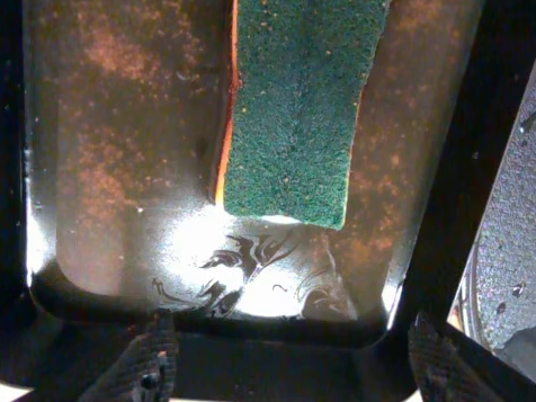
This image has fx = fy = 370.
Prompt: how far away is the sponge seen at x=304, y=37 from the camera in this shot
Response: I'd estimate 4.7 inches.

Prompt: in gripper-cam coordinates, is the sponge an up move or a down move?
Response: Move the hand up.

